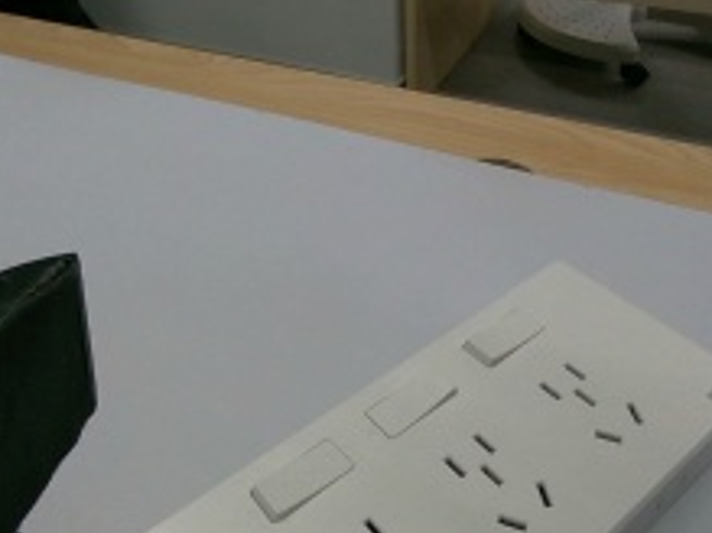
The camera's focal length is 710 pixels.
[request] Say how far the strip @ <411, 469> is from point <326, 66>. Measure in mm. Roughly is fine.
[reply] approximately 1503 mm
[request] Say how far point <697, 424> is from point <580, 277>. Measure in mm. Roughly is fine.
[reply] approximately 71 mm
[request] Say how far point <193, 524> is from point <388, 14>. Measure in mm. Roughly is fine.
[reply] approximately 1424 mm
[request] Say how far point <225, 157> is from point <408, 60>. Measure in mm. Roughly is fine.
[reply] approximately 1215 mm
